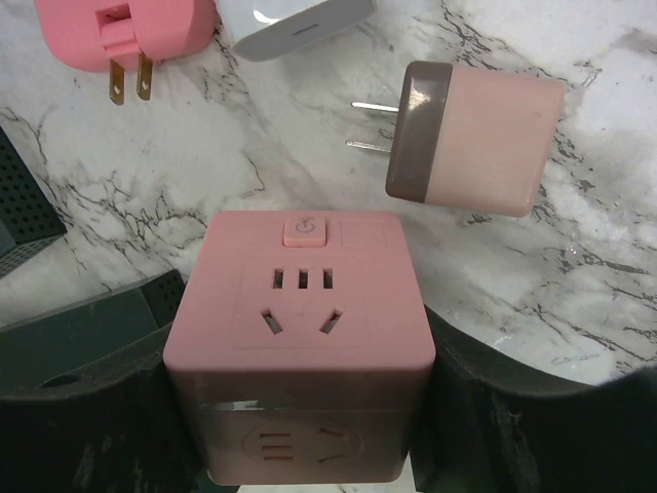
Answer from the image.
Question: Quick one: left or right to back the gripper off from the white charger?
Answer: right

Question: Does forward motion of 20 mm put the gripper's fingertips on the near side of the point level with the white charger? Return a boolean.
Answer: true

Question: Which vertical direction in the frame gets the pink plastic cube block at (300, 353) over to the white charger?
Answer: up

